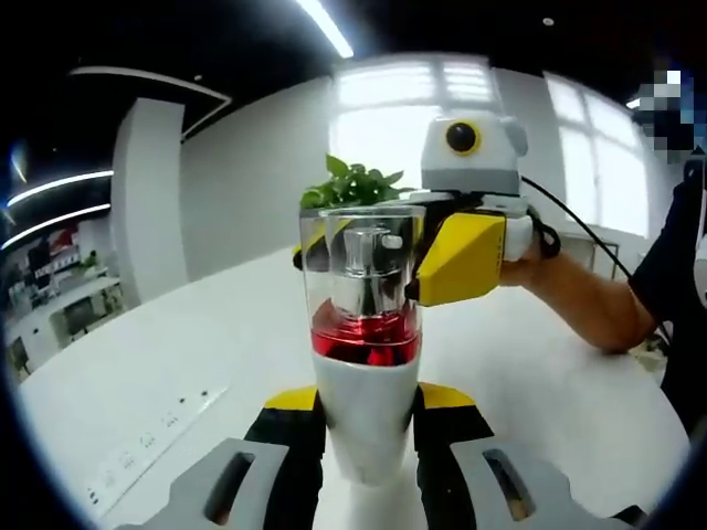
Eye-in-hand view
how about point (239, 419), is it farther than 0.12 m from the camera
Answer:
yes
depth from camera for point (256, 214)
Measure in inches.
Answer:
Around 97.3 in.
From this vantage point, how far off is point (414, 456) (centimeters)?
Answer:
Estimated at 14.8 cm.
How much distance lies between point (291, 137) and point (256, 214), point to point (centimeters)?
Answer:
Roughly 97.8 cm in a straight line.
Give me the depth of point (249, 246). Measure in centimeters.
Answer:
Close to 260.0 cm.
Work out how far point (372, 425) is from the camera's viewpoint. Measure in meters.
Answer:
I'd estimate 0.078 m.
